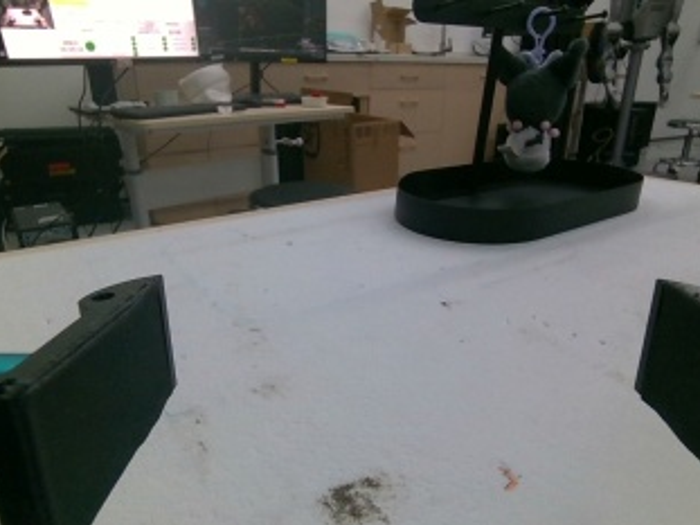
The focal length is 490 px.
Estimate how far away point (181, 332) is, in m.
0.27
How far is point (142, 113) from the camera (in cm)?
149.1
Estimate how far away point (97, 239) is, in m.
0.41
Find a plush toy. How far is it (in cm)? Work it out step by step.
Location: (539, 79)
Endpoints: (540, 168), (543, 60)
Apparent span = √((543 − 540)² + (168 − 60)²) = 108 px
Real span ≈ 10.9 cm
Distance from the camera = focal length × real span / apparent span = 490 × 10.9 / 108 = 49.5 cm
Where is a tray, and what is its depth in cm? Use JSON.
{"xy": [449, 212], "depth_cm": 40.3}
